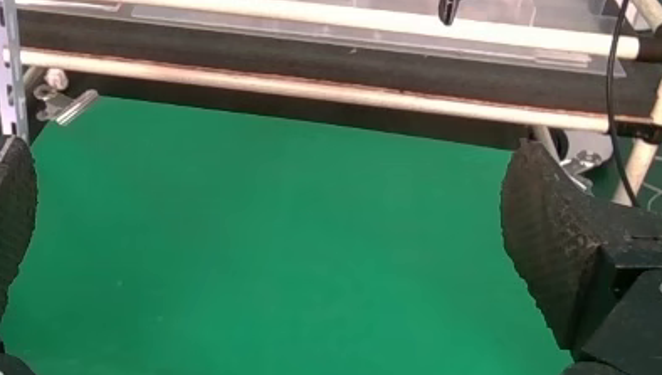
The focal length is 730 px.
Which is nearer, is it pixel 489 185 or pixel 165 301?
pixel 165 301

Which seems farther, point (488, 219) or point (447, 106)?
point (447, 106)

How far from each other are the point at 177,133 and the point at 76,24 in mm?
314

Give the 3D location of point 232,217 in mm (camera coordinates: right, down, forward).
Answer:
(-96, 29, 704)

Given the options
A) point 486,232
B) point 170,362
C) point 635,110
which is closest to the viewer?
point 170,362

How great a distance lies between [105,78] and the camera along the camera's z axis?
1041 millimetres

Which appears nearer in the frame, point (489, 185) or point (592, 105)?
point (489, 185)

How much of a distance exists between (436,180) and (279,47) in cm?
33.9

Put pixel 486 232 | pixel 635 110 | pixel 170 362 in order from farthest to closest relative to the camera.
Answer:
pixel 635 110 > pixel 486 232 > pixel 170 362

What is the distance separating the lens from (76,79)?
41.90 inches

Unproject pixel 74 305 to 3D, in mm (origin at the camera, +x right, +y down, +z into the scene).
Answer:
(-213, 98, 593)

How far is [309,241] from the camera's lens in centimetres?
69.5

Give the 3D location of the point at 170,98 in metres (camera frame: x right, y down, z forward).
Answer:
(-0.233, -0.128, 1.030)

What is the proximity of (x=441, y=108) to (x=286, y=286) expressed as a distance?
433 mm

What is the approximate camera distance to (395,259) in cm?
69.0

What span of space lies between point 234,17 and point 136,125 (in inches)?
11.79

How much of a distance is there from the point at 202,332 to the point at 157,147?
0.831 feet

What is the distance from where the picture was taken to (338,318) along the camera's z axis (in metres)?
0.626

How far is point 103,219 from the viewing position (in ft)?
2.215

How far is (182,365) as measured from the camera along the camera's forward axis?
56.6cm

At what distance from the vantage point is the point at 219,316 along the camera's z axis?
608 mm

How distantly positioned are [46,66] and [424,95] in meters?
0.529

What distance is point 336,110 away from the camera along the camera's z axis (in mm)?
1039
